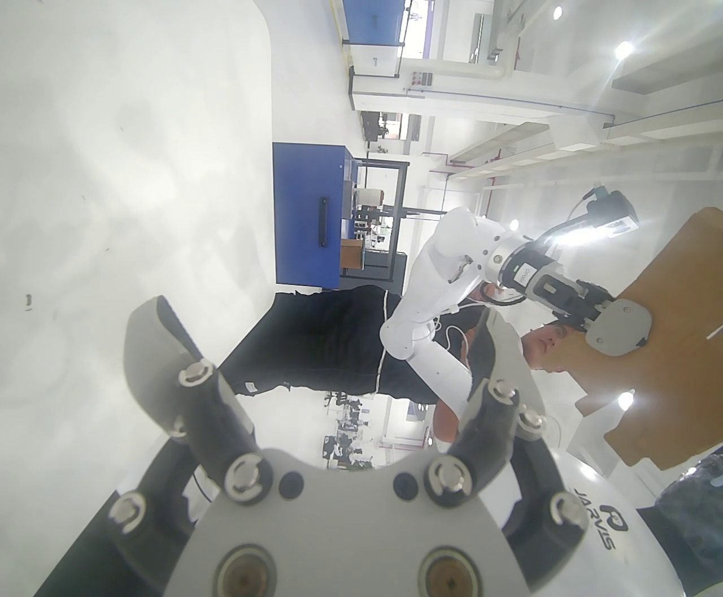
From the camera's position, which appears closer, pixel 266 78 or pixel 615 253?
pixel 266 78

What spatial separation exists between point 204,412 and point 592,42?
6.637 metres

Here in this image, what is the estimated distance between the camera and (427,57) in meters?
5.063

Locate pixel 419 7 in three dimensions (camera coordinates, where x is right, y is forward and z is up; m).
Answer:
(1.276, 4.630, 5.398)

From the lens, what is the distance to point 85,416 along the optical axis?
22.1cm

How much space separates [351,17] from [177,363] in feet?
18.102

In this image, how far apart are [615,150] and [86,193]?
664.4cm

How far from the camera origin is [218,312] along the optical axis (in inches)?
17.17

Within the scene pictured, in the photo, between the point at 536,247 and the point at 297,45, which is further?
the point at 297,45

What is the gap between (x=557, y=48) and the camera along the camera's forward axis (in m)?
4.180

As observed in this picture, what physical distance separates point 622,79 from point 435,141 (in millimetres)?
3657

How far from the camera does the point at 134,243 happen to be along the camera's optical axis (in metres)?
0.261

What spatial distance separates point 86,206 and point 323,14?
4.564 metres

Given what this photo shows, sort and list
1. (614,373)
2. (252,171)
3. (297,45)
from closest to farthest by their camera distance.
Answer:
(614,373), (252,171), (297,45)

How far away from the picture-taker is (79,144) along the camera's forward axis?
194 mm

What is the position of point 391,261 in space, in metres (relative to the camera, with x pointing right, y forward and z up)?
(0.284, 1.918, 0.262)

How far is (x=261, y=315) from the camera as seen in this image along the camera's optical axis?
2.063ft

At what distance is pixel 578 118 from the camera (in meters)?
4.344

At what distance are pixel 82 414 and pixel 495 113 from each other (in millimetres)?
6648

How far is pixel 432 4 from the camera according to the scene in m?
4.598

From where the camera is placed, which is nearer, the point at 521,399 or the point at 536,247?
the point at 521,399

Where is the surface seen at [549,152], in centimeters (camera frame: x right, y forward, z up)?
(377.0, 493.0, 276.6)

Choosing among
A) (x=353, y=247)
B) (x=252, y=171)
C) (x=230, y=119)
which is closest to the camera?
(x=230, y=119)
